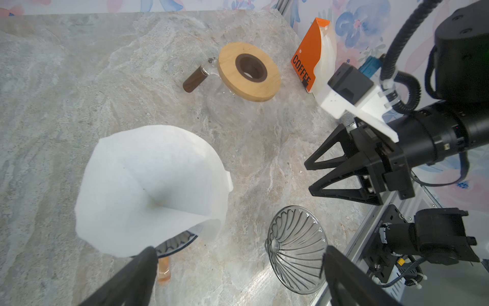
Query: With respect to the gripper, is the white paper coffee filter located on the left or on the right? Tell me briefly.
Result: left
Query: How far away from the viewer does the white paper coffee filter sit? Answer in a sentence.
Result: The camera is 187 mm from the white paper coffee filter.
